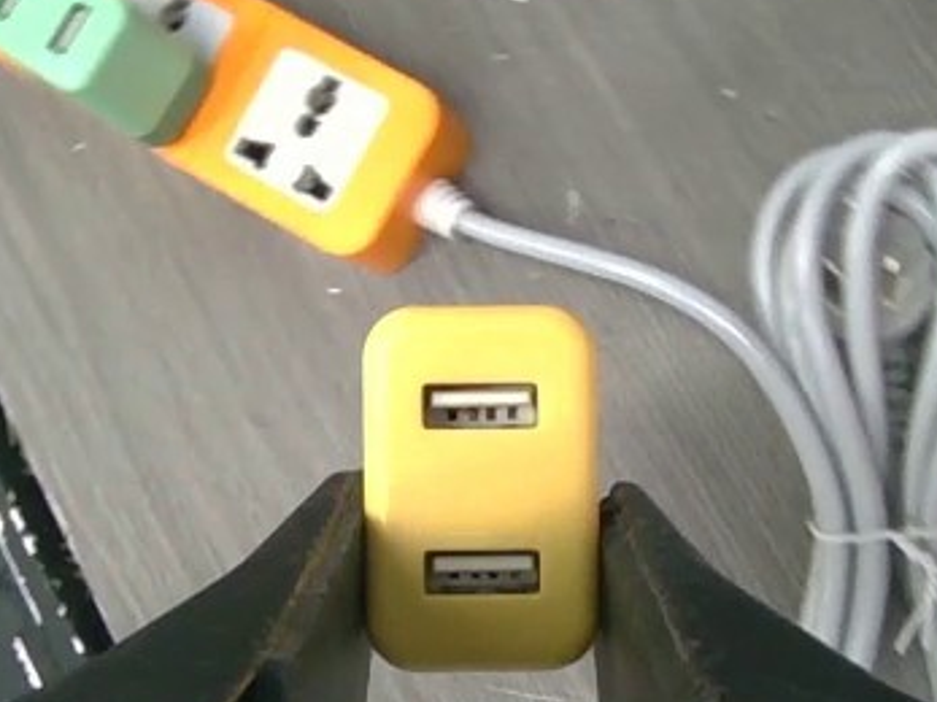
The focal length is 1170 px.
Q: Keeping the green plug at x=60, y=25 visible while masking the yellow plug at x=473, y=373, from which side of the image should a card slide in: left or right?
A: right
Q: Were the yellow plug at x=473, y=373 swapped with the green plug at x=60, y=25, would the yellow plug at x=473, y=373 move toward the left side of the frame?
A: yes
